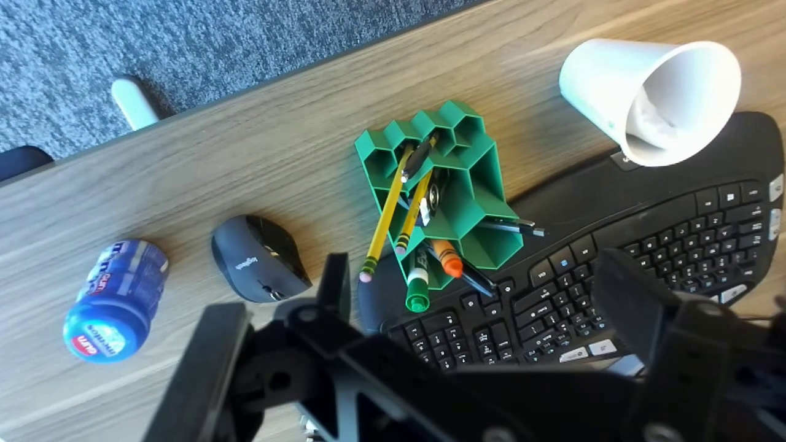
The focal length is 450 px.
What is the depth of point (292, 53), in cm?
105.4
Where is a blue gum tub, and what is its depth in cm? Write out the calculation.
Pixel: (116, 294)
Edge pixels: (87, 362), (152, 244)
Apparent span = √((152 - 87)² + (362 - 244)²) = 135 px
Physical span ≈ 10.6 cm
Distance = focal length · physical span / apparent span = 450 · 10.6 / 135 = 35.3 cm
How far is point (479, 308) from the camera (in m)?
0.474
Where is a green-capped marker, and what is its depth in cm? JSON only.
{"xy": [418, 288], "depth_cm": 35.1}
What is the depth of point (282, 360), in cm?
11.1
